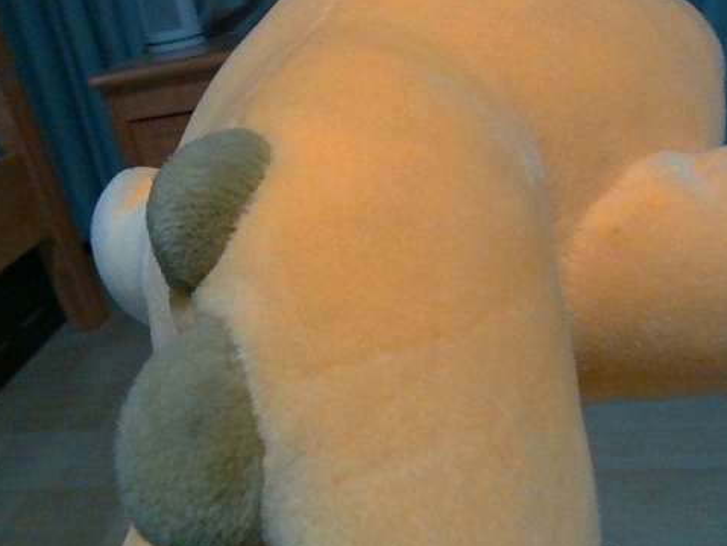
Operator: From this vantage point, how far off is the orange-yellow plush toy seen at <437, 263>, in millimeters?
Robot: Its depth is about 65 millimeters.
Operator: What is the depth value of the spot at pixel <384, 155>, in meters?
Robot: About 0.067 meters from the camera.
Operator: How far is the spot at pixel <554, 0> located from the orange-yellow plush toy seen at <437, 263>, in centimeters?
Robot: Around 7.2 centimeters, point to point.
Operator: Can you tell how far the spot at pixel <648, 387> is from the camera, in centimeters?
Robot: The spot at pixel <648, 387> sits about 10.7 centimeters away.
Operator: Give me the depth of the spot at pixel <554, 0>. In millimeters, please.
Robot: That's 110 millimeters.
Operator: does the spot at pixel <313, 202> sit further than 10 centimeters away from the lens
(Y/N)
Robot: N
